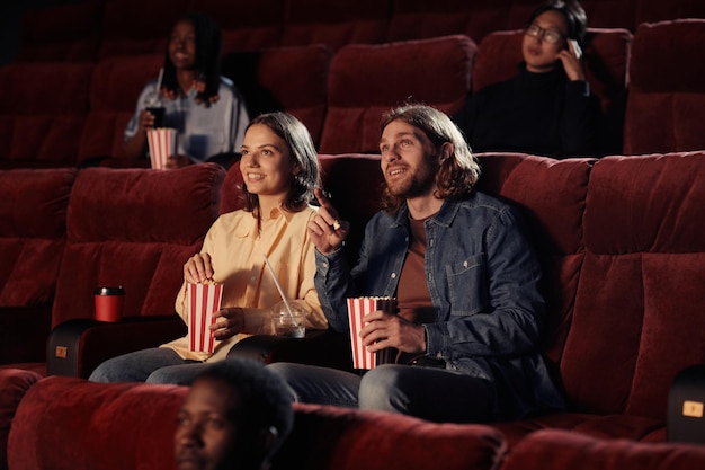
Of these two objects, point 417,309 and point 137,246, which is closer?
point 417,309

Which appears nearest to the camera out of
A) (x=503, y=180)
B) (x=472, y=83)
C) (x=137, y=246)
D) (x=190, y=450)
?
(x=190, y=450)

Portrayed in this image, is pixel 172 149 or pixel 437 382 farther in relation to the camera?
pixel 172 149

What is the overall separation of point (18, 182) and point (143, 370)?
1161 millimetres

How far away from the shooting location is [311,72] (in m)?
4.32

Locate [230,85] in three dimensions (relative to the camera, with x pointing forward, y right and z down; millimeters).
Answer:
(4273, -473, -580)

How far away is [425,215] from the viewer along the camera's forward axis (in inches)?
104

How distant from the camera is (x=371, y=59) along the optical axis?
4.15 meters

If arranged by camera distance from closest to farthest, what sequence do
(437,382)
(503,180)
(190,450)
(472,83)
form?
1. (190,450)
2. (437,382)
3. (503,180)
4. (472,83)

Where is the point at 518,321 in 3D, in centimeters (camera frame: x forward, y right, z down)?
(240, 36, 19)

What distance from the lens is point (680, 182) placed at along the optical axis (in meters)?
2.40

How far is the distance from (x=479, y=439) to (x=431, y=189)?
106 cm

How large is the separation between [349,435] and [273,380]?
6.1 inches

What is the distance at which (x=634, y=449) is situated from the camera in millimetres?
1563

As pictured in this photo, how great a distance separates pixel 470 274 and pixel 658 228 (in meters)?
0.43

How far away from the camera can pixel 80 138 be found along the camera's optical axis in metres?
4.89

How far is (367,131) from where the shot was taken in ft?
13.6

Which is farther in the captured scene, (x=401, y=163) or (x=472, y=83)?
(x=472, y=83)

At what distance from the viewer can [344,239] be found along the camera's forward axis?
2592 mm

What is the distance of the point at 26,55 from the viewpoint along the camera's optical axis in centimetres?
621

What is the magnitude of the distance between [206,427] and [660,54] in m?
2.37

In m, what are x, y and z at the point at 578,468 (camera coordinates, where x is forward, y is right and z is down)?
(1.55, 0.32, 0.33)

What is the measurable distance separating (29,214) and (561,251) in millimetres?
1775
